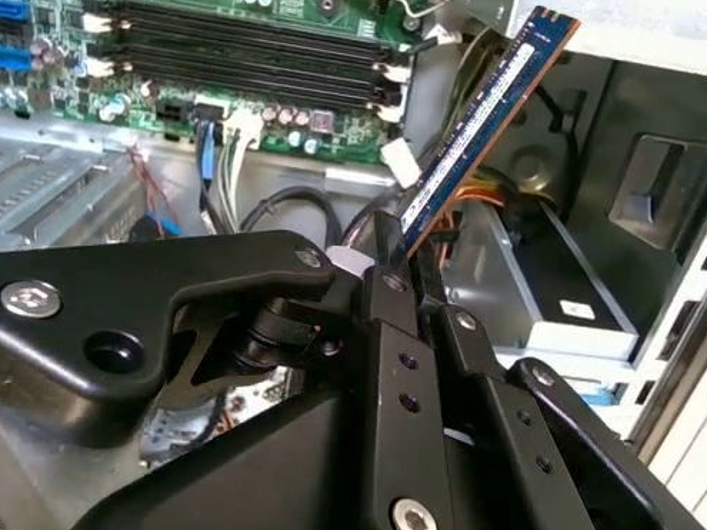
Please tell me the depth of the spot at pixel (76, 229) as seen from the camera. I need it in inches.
10.4 inches
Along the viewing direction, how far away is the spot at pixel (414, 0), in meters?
0.267 meters
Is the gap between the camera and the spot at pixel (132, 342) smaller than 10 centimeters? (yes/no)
yes
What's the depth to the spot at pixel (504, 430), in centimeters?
8.6 centimeters
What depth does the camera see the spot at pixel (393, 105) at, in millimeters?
294 millimeters
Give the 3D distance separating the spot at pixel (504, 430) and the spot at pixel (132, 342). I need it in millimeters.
55 millimeters
